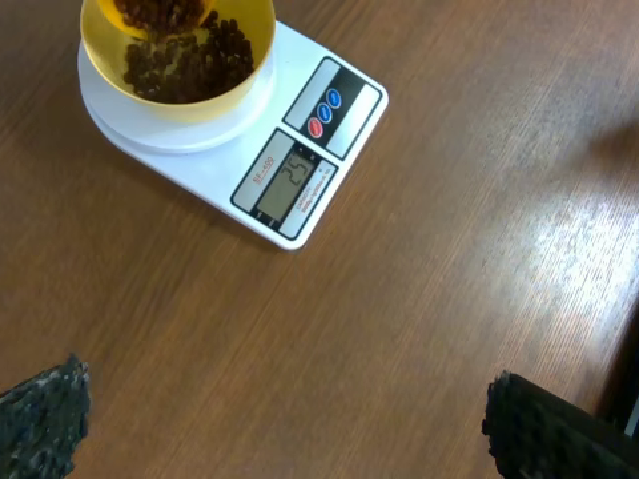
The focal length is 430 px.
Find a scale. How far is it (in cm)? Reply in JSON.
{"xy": [262, 160], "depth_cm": 31.8}
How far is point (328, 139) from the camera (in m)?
0.329
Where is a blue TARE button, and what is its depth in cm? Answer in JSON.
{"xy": [334, 97], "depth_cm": 33.5}
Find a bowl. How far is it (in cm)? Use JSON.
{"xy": [105, 40], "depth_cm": 28.0}
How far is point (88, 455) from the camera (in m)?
0.290
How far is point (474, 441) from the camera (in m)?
0.309
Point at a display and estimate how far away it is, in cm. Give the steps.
Position in the image: (296, 170)
Edge pixels: (268, 213), (303, 159)
Span in the image = √((303 − 268)² + (213 − 159)²) = 64 px
Physical span ≈ 5.0 cm
Distance = focal length × physical span ÷ span in the image = 430 × 5.0 ÷ 64 = 33.6 cm
